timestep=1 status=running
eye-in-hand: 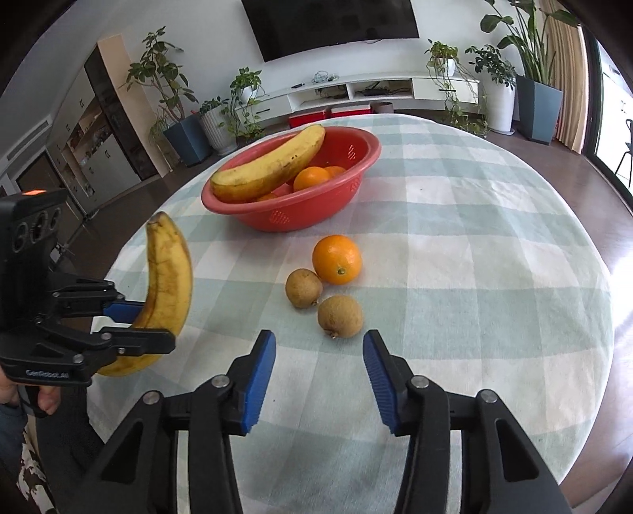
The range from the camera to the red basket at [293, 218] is 20.5 centimeters.
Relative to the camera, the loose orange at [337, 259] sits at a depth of 16.5 centimeters.
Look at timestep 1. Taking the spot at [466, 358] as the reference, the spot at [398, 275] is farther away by 5.3 centimeters.
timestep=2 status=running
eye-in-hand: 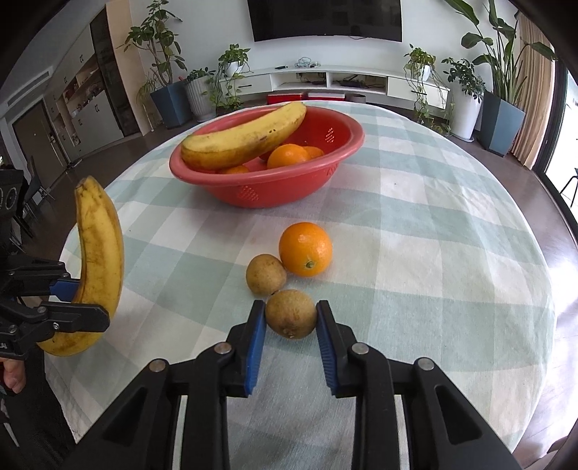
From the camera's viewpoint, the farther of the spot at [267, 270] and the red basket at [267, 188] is the red basket at [267, 188].
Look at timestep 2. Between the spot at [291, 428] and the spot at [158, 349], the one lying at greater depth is the spot at [158, 349].
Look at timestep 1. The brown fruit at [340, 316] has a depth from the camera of 14.2 centimeters.
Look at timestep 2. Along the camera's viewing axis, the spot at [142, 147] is 188.1 centimeters out.
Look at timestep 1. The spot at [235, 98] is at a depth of 165.6 centimeters.
